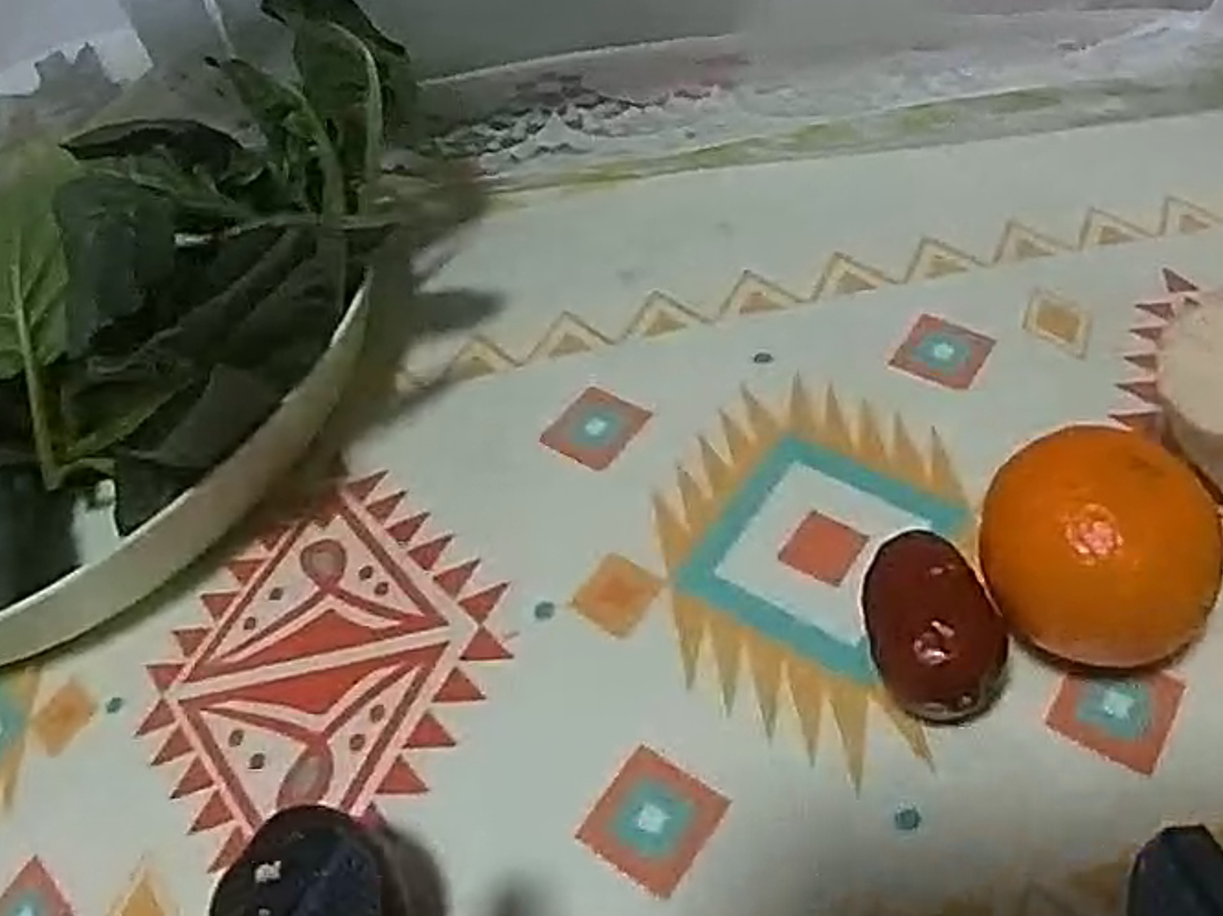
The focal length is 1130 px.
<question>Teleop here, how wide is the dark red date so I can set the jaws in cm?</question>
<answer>1.9 centimetres</answer>
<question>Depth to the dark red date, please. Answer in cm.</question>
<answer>15.8 centimetres</answer>
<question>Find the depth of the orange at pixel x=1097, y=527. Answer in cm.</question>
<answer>15.0 centimetres</answer>
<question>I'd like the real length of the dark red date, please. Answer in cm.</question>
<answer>2.9 centimetres</answer>
